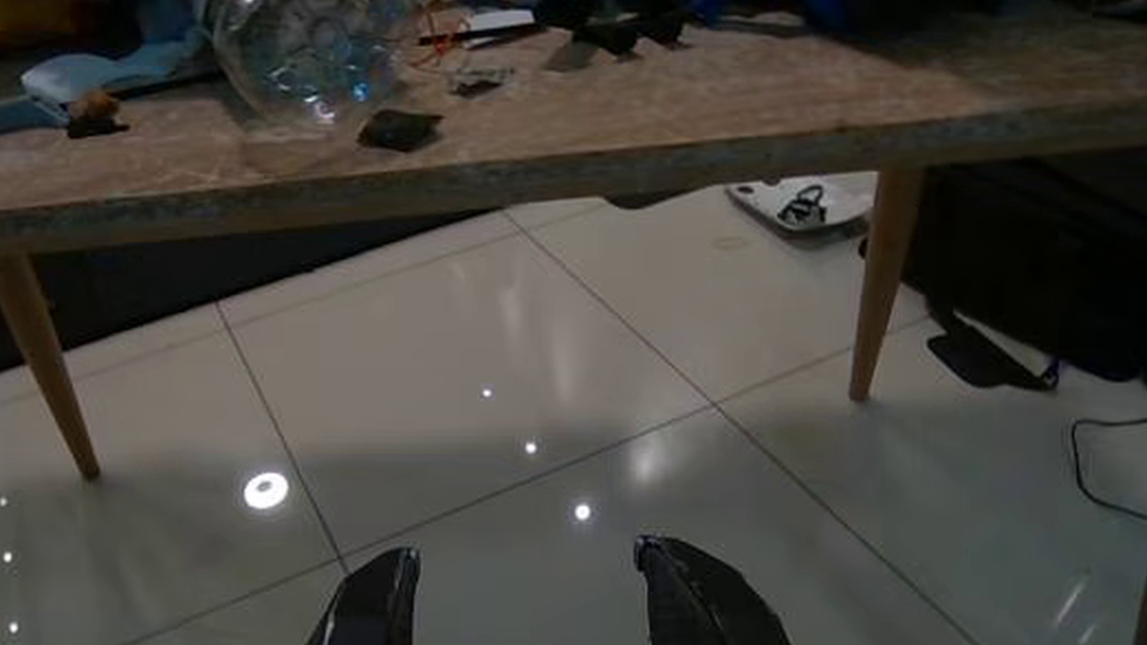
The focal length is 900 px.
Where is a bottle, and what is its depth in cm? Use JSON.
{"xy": [302, 12], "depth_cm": 33.3}
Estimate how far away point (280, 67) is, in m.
0.338
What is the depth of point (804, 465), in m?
1.139
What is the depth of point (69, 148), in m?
0.341
